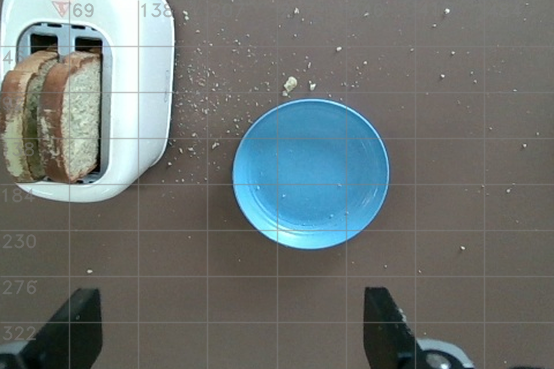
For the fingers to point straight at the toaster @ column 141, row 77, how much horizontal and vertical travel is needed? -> 4.2 inches left, 3.4 inches up
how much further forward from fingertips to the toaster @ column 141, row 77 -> 10.7 inches
